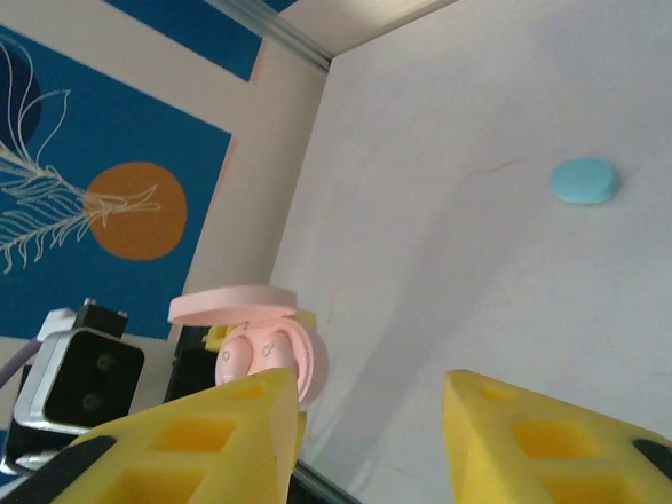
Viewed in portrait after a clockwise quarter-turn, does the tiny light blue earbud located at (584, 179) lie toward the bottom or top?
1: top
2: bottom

2

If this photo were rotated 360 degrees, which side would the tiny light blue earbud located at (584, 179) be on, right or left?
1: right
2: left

1

